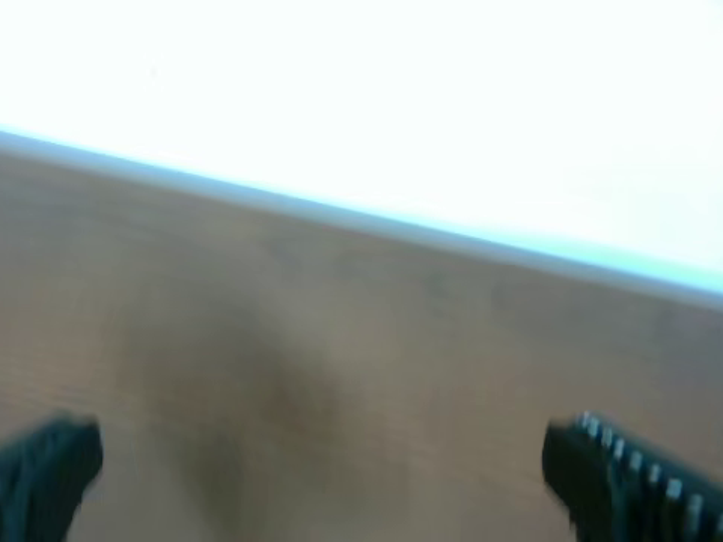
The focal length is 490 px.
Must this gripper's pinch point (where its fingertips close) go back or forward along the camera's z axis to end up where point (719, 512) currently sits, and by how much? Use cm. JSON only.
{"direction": "back", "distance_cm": 3.1}

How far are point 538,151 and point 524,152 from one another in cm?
1.6

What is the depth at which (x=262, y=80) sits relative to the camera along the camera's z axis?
0.556 metres

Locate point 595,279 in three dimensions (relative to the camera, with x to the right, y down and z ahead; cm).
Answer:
(31.2, 1.1, 67.8)

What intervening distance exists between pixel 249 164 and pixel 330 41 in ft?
0.649

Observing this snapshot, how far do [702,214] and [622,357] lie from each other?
0.248 m

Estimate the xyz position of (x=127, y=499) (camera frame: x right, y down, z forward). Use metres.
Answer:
(-0.178, 0.173, 0.356)

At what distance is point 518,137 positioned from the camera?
60.6 centimetres

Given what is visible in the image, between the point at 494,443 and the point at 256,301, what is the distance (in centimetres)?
27.2

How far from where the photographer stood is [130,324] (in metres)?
0.447

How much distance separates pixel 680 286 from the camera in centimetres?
71.9

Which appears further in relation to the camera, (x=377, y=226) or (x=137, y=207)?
(x=377, y=226)

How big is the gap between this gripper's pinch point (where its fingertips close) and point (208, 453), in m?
0.343

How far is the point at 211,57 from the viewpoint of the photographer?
537 millimetres

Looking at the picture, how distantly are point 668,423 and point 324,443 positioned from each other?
0.383 metres

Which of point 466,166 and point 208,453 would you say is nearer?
point 208,453

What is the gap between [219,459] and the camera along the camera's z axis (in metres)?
0.394

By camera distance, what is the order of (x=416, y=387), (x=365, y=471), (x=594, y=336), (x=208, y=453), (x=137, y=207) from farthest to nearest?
(x=594, y=336), (x=137, y=207), (x=416, y=387), (x=365, y=471), (x=208, y=453)

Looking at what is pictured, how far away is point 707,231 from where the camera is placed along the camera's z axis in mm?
708

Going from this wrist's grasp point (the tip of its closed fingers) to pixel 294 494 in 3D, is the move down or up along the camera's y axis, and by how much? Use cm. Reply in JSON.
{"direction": "down", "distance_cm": 14.8}

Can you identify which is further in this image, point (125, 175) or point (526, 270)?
point (526, 270)

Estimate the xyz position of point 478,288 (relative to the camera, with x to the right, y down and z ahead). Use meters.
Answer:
(0.140, 0.021, 0.606)

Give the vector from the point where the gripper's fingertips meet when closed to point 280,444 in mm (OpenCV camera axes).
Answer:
(-62, 116, 322)

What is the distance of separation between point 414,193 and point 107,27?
41.7cm

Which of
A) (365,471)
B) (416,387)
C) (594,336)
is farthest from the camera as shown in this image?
(594,336)

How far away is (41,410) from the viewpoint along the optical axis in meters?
0.377

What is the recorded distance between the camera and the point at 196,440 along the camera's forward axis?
1.308 ft
